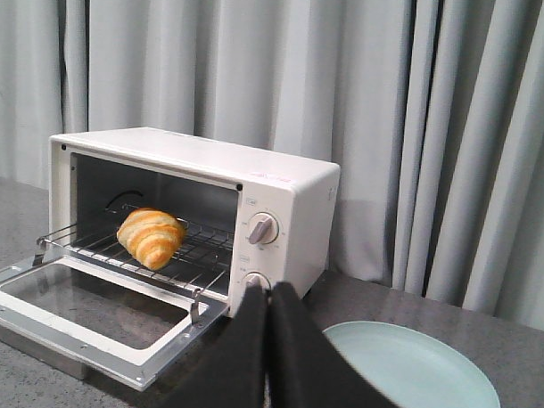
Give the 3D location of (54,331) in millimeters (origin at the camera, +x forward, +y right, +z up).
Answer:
(468, -230, -135)

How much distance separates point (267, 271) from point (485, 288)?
0.402 m

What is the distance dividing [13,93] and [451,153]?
959 millimetres

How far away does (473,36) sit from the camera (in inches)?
26.19

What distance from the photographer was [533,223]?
27.04 inches

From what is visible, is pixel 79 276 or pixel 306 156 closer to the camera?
pixel 79 276

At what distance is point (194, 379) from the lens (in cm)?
7.2

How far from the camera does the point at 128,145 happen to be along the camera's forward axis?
599 millimetres

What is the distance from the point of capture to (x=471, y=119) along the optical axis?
671 millimetres

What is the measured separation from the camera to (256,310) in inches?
3.80

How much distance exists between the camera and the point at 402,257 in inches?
29.29

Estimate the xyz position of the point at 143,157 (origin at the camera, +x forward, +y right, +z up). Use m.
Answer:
(0.548, -0.162, 0.059)

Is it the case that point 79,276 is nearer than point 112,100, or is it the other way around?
point 79,276

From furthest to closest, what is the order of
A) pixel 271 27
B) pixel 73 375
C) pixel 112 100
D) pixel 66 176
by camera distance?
pixel 112 100 > pixel 271 27 > pixel 66 176 > pixel 73 375

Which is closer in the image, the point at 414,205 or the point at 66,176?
the point at 66,176

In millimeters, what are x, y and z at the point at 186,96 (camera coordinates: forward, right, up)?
(858, -168, 211)

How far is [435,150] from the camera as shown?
0.692 meters

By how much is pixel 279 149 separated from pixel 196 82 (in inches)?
8.91

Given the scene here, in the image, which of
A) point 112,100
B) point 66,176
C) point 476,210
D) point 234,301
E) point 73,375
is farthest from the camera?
point 112,100

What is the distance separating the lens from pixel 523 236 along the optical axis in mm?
701

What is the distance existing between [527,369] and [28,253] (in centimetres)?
74.4

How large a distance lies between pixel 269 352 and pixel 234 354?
1.7 centimetres

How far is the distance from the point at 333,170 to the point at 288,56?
0.254 metres
